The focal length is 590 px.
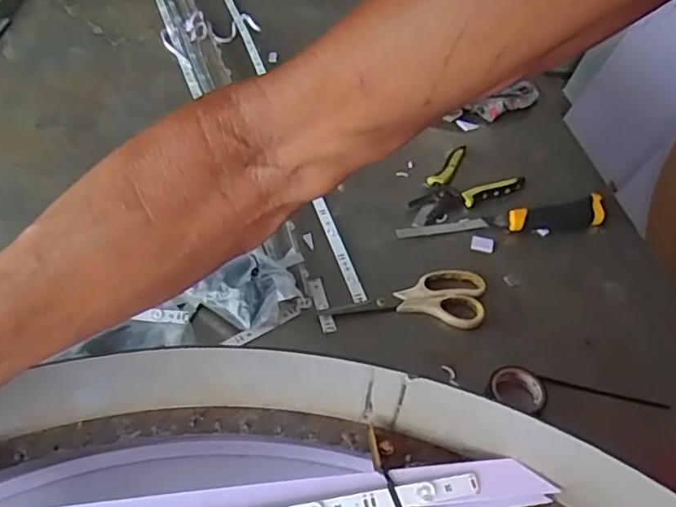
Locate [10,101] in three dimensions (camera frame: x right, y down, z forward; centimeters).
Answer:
(-51.5, -24.0, 90.2)

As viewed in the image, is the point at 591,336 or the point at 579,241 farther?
the point at 579,241

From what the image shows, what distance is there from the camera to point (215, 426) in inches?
18.04

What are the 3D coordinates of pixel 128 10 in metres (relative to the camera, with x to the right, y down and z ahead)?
(-0.420, -0.489, 1.165)

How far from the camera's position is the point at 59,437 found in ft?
1.440

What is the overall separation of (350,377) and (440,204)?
39.4cm

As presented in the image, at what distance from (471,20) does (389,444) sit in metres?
0.318

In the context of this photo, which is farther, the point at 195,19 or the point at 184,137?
the point at 195,19

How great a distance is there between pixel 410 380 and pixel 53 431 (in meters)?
0.274

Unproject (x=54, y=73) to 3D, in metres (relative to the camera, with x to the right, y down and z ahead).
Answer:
(-0.478, -0.304, 0.972)

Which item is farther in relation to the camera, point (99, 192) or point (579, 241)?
point (579, 241)

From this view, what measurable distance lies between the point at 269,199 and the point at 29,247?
4.71 inches

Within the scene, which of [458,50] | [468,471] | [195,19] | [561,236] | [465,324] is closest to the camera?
[458,50]

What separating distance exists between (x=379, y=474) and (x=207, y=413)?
14.5 cm

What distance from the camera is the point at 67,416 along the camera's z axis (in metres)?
0.442

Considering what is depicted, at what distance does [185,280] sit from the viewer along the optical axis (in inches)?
12.26

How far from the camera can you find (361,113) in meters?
0.265

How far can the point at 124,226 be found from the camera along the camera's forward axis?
0.283 m

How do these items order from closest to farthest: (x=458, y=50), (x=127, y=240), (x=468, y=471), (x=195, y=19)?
(x=458, y=50) → (x=127, y=240) → (x=468, y=471) → (x=195, y=19)

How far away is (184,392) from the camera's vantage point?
456mm

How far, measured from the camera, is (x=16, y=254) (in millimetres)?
276

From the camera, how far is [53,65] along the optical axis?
0.994 m

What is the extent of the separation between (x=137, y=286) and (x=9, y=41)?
951 mm
